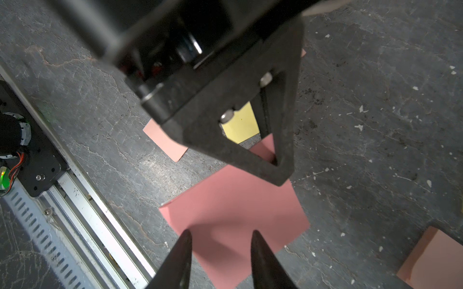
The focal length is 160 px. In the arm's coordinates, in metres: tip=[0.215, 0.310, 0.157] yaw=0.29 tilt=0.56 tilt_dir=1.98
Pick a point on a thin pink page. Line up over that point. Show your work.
Thin pink page: pixel (174, 149)
Where the gripper would land: (224, 234)
Offset right in the image ≈ -0.086 m
Offset up in the image ≈ 0.057 m
Image right, in the arm's axes = (cos(yaw), sin(yaw)) = (cos(0.29), sin(0.29)) = (0.958, 0.286)
Image up, in the arm's axes = (-sin(yaw), cos(yaw)) = (-0.286, 0.958)
Move = offset right × image right + offset up × image up = -0.086 × (0.958, 0.286) + 0.057 × (-0.286, 0.958) = (-0.099, 0.030) m
Goal = tip + move = (0.215, 0.310) + (-0.099, 0.030) = (0.116, 0.340) m
Distance to move = √((-0.099)² + 0.030²) = 0.103 m
Lined up already (within 0.02 m)? 0.103 ≥ 0.02, so no
